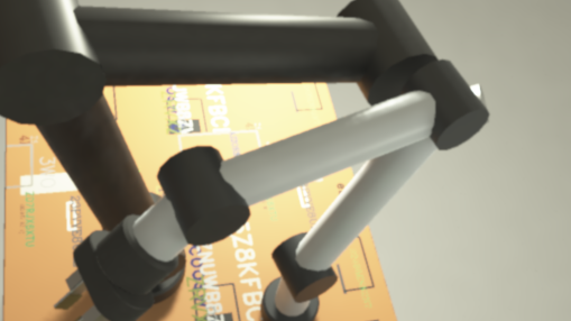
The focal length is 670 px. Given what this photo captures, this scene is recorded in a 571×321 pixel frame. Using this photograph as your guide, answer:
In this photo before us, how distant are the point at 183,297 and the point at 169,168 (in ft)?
1.412

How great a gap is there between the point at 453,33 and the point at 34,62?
246.6cm

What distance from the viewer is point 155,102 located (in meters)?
1.220

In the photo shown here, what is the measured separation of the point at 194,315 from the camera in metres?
1.001

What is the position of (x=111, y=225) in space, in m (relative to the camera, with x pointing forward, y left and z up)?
(0.835, 0.211, -0.079)

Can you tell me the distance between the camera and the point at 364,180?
0.774 m

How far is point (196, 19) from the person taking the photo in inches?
25.31

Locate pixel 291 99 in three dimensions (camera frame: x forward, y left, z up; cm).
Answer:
(127.5, -1.1, 11.6)

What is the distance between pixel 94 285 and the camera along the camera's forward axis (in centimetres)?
65.3

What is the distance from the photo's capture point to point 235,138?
1.201 m

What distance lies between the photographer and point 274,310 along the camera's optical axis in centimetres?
98.6

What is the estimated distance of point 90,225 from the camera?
1.063 metres

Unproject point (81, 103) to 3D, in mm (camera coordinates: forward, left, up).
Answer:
(609, 179, 50)

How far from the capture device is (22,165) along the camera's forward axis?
1106mm
